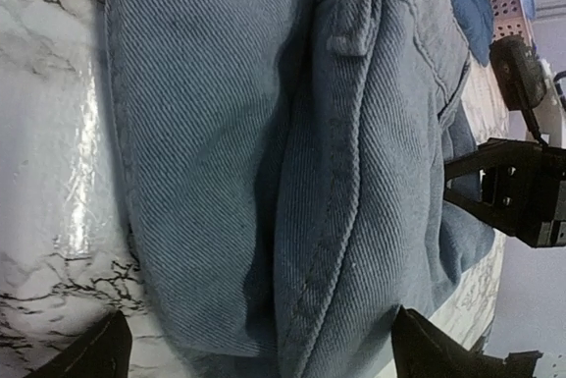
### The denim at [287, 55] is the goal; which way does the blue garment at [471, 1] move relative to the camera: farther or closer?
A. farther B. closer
B. closer

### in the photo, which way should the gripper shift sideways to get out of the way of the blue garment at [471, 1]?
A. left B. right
A. left

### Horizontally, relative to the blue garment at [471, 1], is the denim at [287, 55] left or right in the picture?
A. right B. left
B. left

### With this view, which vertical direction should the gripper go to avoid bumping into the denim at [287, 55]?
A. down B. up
A. down

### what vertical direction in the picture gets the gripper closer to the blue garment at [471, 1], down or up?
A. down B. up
B. up

